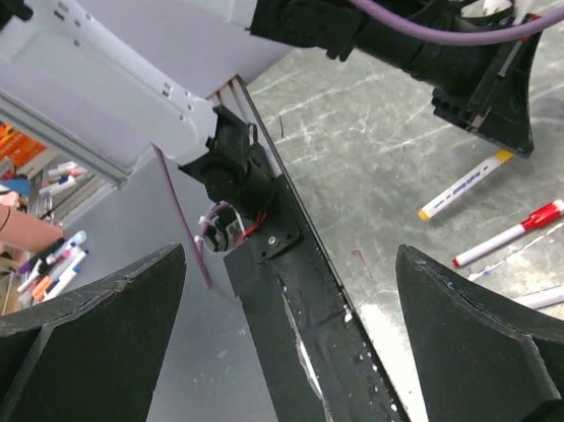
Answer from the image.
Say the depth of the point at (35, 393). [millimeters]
~71 mm

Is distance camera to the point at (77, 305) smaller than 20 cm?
Yes

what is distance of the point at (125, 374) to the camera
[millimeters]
~104 mm

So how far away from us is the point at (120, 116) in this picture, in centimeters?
~38.5 cm

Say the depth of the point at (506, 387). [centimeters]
~6.6 cm

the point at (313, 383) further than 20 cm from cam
Yes

